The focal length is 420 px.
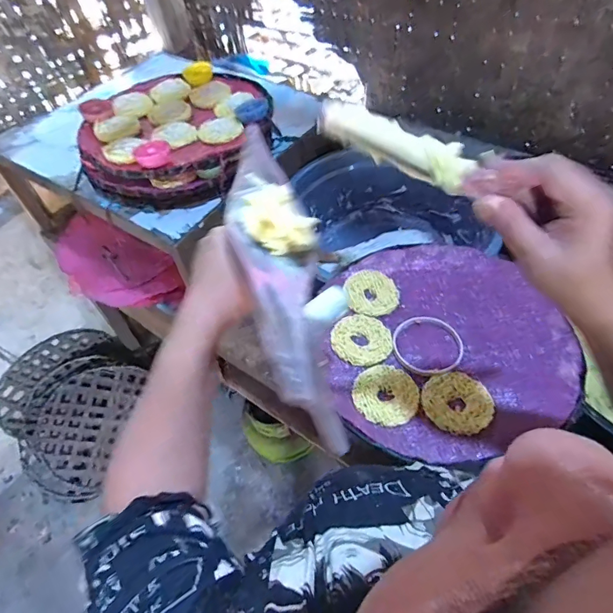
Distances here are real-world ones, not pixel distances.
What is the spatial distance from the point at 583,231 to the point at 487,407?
287mm

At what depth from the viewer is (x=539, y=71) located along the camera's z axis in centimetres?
85.2

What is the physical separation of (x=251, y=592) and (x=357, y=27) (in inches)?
46.04

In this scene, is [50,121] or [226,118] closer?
[226,118]

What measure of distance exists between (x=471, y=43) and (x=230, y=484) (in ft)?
4.525

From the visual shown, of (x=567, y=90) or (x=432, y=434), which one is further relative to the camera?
(x=567, y=90)

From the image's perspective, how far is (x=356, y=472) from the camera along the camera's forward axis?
1.224ft

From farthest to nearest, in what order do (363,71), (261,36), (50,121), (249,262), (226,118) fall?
1. (261,36)
2. (363,71)
3. (50,121)
4. (226,118)
5. (249,262)

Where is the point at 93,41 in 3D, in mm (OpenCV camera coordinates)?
(-618, -772, 1212)

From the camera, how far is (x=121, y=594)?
0.838 feet

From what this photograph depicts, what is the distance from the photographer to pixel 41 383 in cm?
134.9

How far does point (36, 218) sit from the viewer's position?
1.059m

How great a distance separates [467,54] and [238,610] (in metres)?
1.062

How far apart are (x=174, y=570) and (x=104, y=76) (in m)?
1.431

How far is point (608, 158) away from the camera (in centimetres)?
88.4

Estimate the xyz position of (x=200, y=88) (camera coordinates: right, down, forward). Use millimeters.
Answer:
(-214, -439, 840)

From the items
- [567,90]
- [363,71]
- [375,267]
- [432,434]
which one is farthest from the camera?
[363,71]

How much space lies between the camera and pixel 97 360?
147.5 cm

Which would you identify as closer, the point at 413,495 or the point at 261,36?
the point at 413,495

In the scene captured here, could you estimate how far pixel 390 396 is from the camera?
51.1 cm

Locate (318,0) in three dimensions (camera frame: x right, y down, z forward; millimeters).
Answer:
(29, -763, 1038)

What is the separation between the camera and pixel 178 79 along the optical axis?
0.863 metres

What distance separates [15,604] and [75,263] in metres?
1.102
